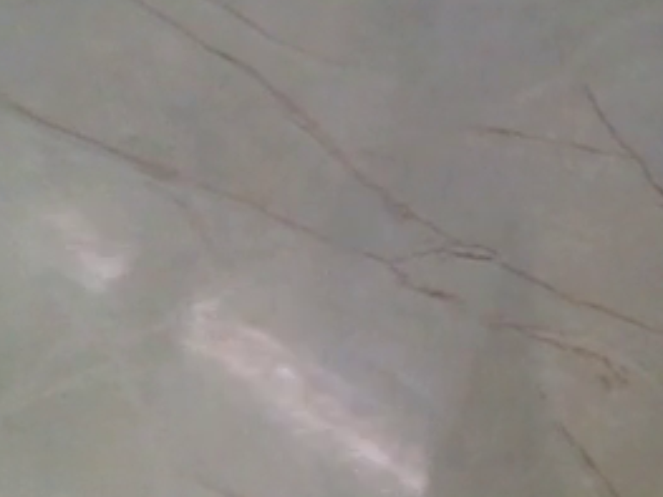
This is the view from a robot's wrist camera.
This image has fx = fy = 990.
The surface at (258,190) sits 10.8 centimetres from the camera.
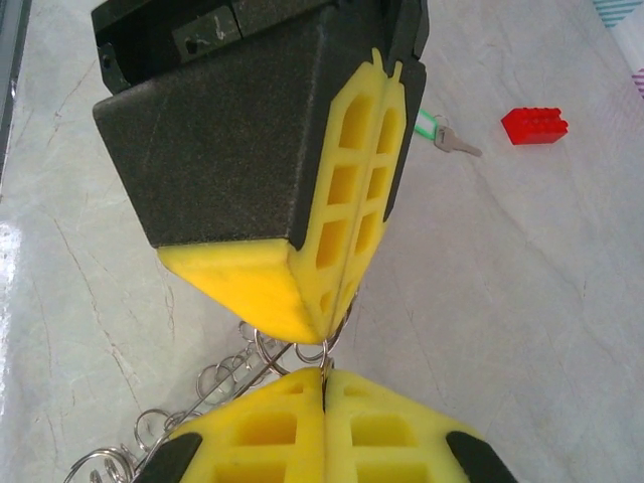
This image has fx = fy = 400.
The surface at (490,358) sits 29.3 centimetres from the camera.
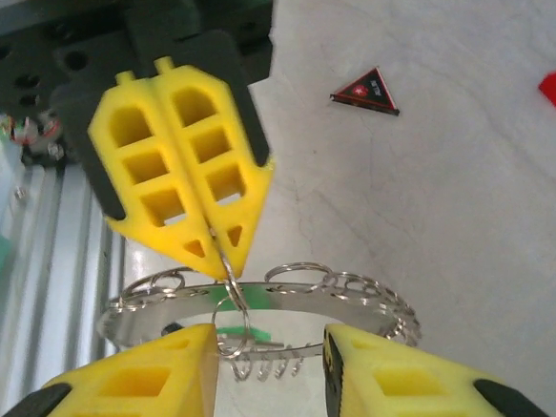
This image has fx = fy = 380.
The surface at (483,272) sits 29.7 centimetres from the camera.
